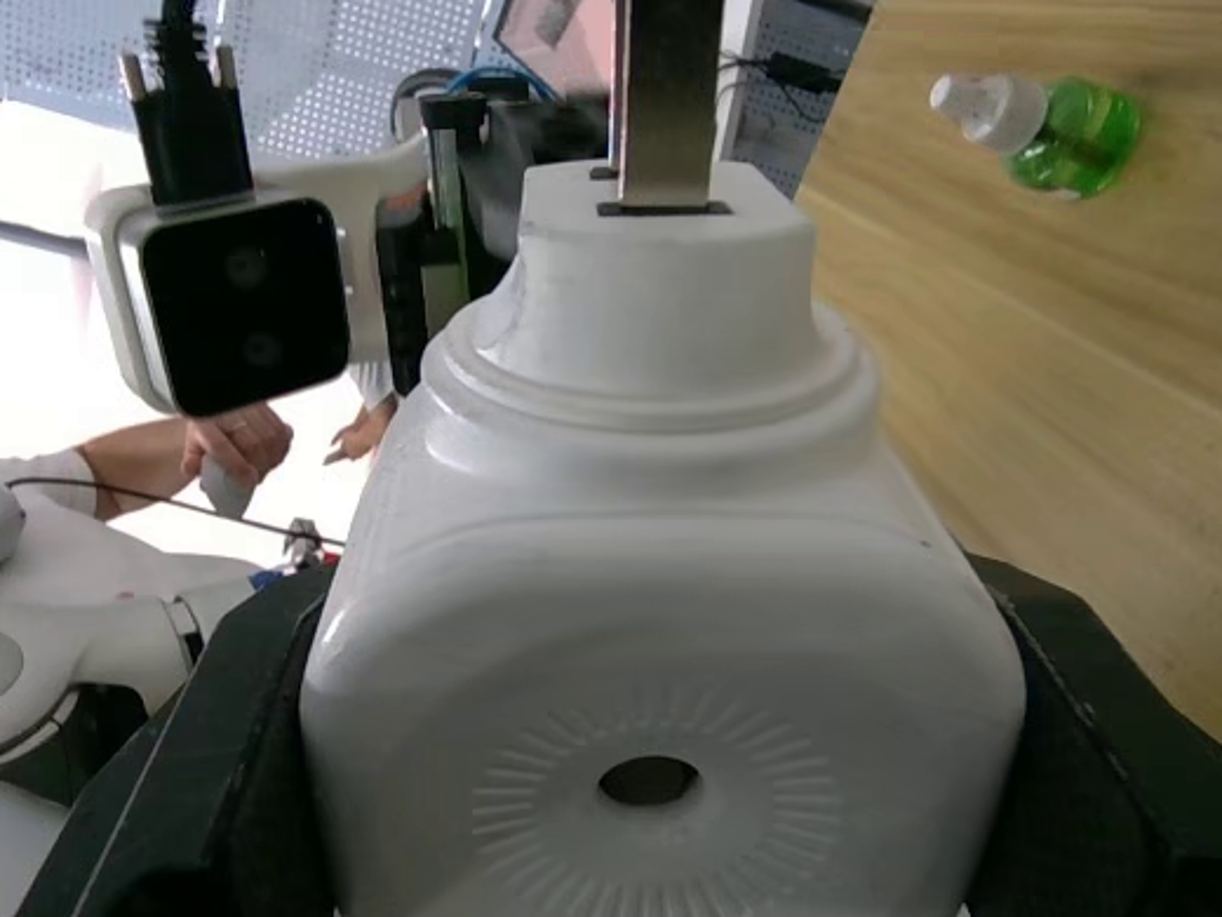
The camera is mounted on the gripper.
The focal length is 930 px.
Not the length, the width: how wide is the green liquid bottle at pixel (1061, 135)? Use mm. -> 41 mm
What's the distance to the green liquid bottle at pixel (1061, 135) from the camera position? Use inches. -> 14.4 in
